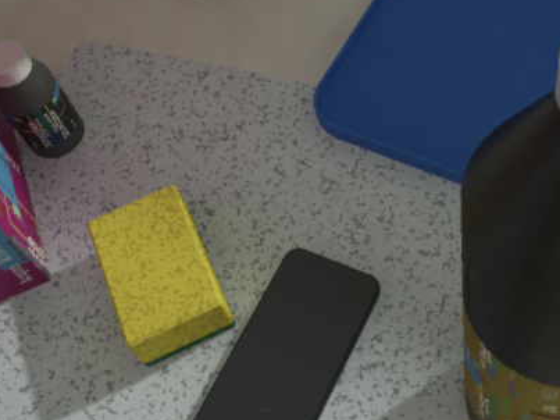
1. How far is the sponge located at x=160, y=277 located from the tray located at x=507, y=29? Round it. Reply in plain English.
roughly 31 centimeters
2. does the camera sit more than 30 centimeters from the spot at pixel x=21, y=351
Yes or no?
Yes.
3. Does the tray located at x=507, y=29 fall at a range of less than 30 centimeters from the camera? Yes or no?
No.
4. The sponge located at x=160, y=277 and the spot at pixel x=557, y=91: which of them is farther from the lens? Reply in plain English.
I'd go with the sponge located at x=160, y=277.
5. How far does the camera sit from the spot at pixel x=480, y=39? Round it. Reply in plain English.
63 centimeters from the camera.
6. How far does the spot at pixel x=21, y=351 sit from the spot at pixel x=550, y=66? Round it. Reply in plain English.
It comes to 41 centimeters.
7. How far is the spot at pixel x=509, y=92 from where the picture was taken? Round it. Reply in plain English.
I'd estimate 61 centimeters.
